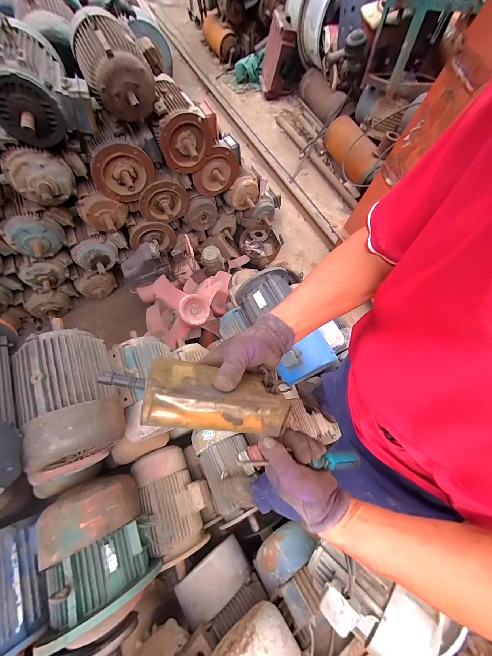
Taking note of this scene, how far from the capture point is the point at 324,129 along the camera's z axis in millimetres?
2175

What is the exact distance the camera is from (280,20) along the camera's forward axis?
1.729 m

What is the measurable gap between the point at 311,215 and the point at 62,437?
232.1 cm

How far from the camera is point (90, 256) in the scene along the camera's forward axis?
1666 mm

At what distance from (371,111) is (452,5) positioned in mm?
548

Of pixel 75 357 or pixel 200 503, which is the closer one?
pixel 75 357

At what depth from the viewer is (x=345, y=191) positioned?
2.230m

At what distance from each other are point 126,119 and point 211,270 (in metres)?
0.892

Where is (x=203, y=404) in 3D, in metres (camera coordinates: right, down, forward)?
(-0.045, 0.080, 0.254)

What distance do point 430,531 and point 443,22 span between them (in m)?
2.527

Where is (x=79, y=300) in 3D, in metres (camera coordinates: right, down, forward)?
(-1.400, -0.229, 2.043)

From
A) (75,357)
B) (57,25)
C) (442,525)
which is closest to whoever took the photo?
(442,525)

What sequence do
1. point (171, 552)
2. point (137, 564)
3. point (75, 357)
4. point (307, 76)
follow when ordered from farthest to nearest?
point (307, 76) > point (171, 552) > point (137, 564) > point (75, 357)

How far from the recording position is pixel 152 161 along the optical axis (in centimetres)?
143.4

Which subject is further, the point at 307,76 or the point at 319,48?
the point at 307,76

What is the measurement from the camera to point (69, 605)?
708 mm

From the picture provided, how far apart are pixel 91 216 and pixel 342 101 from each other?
216.4 centimetres

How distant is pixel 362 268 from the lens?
366 mm

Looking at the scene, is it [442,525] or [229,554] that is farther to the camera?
[229,554]

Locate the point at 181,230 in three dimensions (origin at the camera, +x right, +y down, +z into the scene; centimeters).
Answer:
(-51.3, -78.3, 194.1)

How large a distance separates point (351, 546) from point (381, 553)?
33 millimetres

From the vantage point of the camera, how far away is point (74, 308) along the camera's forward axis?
2.030m

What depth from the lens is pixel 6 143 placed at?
3.673 ft
